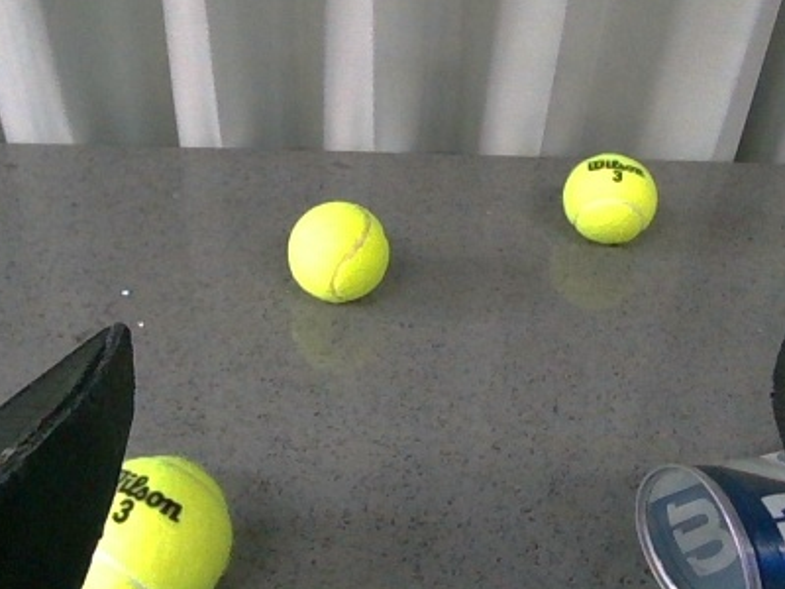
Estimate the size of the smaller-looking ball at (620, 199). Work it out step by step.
True span ≈ 6.7 cm
Endpoints: (564, 199), (656, 199)
Apparent span = 656 − 564 = 92 px
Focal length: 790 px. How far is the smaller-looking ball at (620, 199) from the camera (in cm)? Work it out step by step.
Depth = focal length × true span / apparent span = 790 × 6.7 / 92 = 57.5 cm
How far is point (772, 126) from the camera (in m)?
0.726
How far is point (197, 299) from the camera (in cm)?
52.8
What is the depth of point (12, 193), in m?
0.629
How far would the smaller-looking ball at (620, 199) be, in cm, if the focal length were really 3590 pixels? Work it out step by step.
Depth = focal length × true span / apparent span = 3590 × 6.7 / 92 = 261.4 cm
